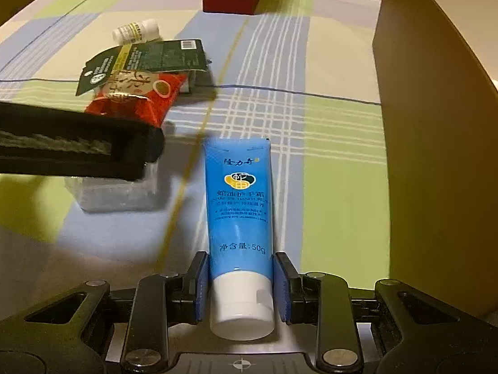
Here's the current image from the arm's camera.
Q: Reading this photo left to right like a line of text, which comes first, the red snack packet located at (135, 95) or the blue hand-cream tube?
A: The red snack packet.
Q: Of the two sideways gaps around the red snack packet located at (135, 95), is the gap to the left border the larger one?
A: No.
